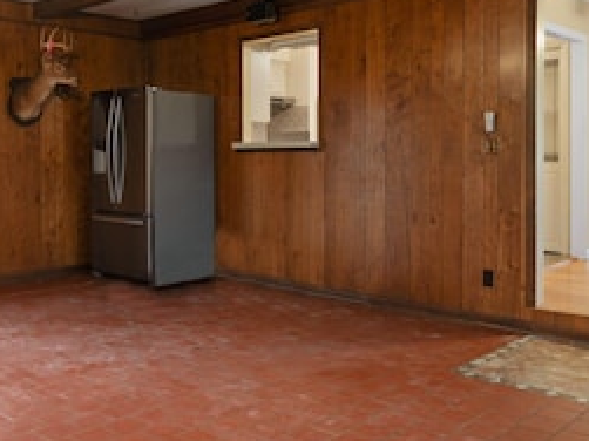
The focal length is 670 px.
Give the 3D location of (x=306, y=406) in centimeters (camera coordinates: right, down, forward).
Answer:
(4, 85, 321)

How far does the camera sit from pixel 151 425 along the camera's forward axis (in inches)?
116

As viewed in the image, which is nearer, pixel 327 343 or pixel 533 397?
pixel 533 397

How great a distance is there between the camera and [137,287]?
583cm

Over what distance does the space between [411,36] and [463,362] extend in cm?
237

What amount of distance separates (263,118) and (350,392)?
3.50 meters

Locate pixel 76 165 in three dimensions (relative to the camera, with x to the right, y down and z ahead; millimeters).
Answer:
(-2153, -549, 6381)

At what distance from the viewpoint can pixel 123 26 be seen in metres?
6.65

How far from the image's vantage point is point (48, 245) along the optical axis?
6220mm

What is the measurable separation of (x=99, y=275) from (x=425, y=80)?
347 cm

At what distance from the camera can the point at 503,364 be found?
391cm

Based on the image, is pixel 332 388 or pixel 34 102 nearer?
pixel 332 388

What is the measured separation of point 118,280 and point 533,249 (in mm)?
3552

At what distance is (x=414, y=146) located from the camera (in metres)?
5.02

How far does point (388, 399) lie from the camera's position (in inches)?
131

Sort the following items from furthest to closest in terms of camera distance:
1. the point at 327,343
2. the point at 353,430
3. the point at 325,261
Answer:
1. the point at 325,261
2. the point at 327,343
3. the point at 353,430

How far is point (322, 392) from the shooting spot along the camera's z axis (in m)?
3.39

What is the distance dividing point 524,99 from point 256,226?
103 inches

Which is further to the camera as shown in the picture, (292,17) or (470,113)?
(292,17)

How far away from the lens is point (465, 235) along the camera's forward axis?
4.80m

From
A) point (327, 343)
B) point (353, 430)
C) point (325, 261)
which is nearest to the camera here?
point (353, 430)

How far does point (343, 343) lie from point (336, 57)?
2.37m

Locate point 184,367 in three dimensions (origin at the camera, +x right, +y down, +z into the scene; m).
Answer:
(-0.62, 0.79, 3.72)
